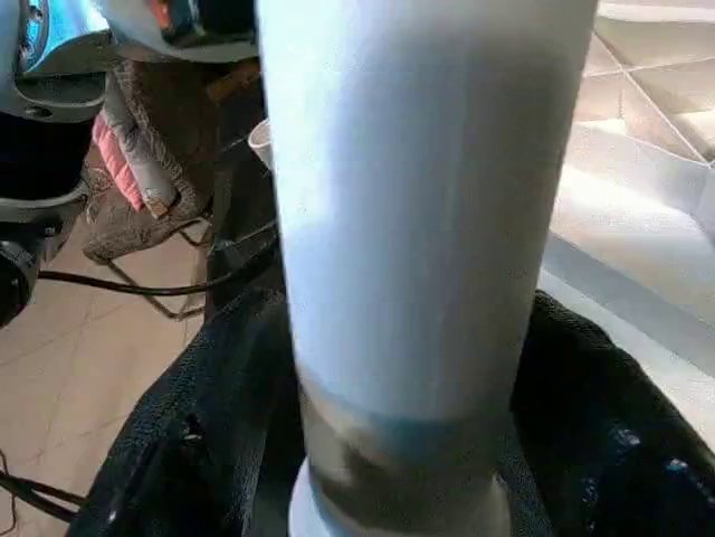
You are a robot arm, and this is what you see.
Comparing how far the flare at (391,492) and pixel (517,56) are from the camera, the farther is the flare at (391,492).
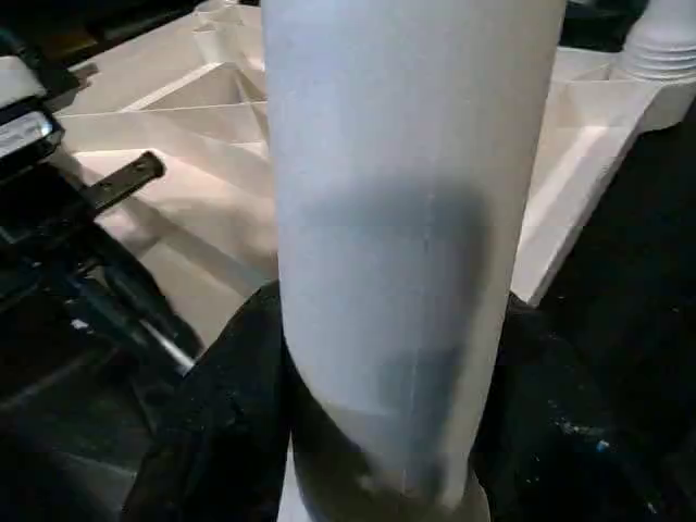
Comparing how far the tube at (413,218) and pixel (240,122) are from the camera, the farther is pixel (240,122).
